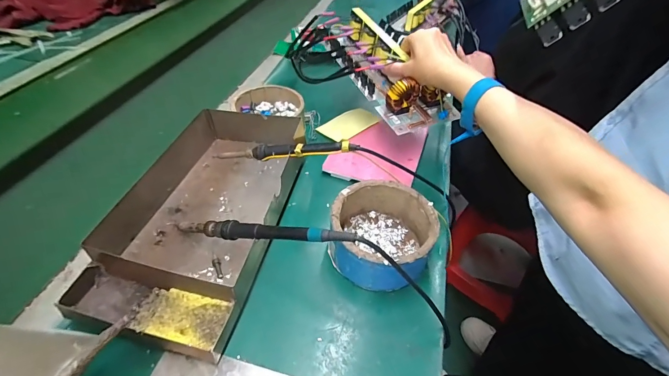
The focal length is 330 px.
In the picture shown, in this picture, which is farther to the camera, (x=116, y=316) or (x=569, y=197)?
(x=116, y=316)

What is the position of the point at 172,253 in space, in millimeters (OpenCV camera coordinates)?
(-195, 79, 397)

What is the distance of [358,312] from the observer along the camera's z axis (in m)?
0.369

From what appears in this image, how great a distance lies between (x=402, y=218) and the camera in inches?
17.77

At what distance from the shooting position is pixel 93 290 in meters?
0.356

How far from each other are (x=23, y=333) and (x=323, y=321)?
0.244m

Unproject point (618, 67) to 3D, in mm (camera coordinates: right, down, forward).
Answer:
(467, -197, 545)

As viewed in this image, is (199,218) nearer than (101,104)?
Yes

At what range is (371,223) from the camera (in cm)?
44.8

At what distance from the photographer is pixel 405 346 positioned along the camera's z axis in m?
0.344

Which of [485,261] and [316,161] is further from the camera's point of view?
[485,261]

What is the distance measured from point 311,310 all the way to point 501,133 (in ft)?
0.931

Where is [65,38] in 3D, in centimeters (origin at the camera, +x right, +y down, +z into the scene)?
(-68.2, -38.0, 84.1)

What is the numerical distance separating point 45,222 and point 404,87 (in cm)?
53.4

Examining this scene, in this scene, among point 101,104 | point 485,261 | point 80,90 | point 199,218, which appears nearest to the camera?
point 199,218

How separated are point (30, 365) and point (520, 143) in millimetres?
413

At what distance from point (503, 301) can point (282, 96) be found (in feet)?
3.054

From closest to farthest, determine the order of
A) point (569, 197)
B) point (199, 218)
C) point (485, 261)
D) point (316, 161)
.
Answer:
point (569, 197) → point (199, 218) → point (316, 161) → point (485, 261)

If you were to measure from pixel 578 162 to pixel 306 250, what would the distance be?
29.2 cm

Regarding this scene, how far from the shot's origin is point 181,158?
47.3 centimetres

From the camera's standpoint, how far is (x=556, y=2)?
0.994 feet

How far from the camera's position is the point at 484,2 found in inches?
57.19

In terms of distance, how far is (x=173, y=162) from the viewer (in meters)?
0.459
